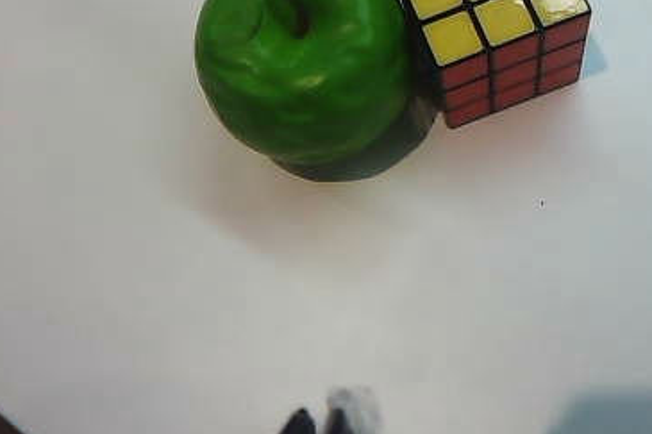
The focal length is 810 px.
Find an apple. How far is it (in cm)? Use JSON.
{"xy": [304, 70], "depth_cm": 26.8}
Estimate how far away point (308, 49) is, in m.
0.272
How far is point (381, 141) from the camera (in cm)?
32.7
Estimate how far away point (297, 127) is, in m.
0.274
